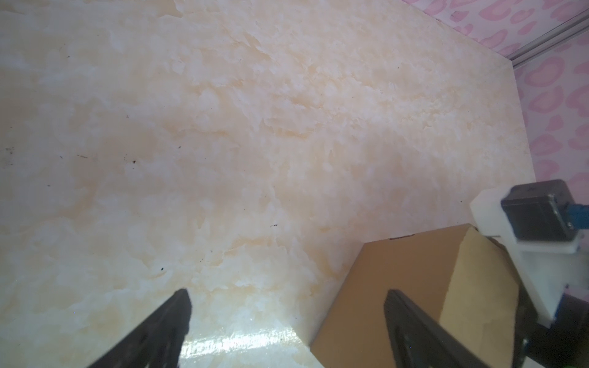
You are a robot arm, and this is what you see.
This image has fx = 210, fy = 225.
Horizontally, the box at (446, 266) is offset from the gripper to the right.
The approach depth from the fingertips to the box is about 0.060 meters.
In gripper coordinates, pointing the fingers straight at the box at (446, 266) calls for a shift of 0.131 meters to the right and 0.046 meters down.
